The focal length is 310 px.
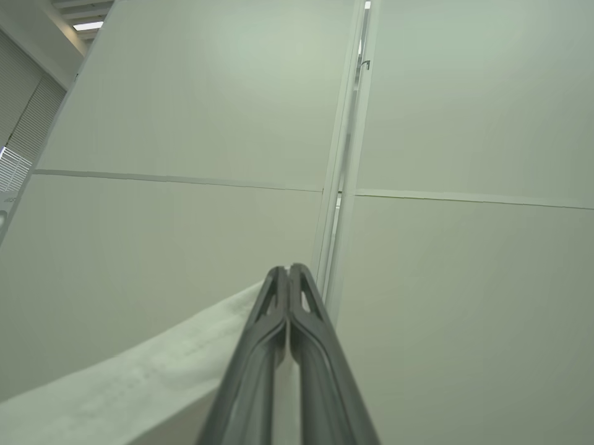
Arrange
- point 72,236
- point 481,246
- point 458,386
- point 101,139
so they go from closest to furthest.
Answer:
point 458,386, point 481,246, point 72,236, point 101,139

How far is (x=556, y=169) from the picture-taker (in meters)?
0.61

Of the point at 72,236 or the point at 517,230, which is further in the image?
the point at 72,236

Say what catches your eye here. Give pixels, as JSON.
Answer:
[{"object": "lit ceiling fixture", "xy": [88, 26]}]

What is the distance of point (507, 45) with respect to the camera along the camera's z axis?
75.8 centimetres

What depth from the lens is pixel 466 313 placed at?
21.75 inches

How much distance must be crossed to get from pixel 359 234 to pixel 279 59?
0.55 m

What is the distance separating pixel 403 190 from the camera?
68.0 cm

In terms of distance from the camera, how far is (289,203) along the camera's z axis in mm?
745

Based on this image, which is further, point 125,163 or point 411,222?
point 125,163

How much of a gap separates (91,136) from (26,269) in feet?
1.20

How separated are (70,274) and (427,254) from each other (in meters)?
0.76

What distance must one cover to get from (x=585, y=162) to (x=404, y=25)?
1.719 feet

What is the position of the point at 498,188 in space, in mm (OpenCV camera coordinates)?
(404, -68, 631)

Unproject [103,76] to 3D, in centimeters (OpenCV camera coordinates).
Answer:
(-54.3, -40.8, 85.3)

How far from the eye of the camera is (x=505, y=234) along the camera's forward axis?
1.944ft

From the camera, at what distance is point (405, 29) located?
815 millimetres

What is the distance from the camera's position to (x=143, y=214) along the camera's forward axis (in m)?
0.69
